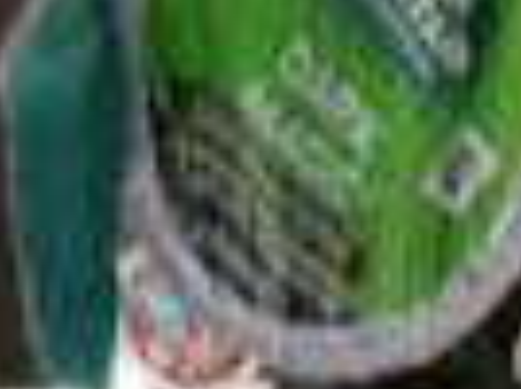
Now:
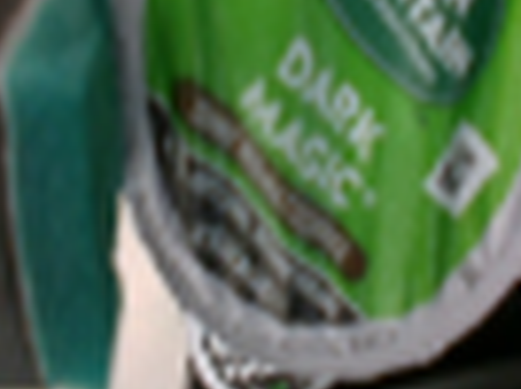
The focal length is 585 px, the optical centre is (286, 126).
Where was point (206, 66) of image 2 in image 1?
moved
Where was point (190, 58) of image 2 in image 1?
moved
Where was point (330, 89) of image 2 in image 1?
moved
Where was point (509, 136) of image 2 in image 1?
moved
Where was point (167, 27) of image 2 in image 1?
moved
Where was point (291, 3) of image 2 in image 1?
moved
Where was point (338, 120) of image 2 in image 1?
moved
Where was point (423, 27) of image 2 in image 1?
moved
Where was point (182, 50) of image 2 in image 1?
moved
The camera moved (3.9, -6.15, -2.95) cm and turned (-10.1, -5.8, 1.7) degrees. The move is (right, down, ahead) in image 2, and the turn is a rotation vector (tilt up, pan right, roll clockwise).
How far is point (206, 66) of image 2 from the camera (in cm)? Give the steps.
Same point in image 1: it moved, so can't triangulate
Estimated depth ≈ 9.2 cm
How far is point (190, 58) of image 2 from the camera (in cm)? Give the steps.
Same point in image 1: it moved, so can't triangulate
Estimated depth ≈ 9.2 cm
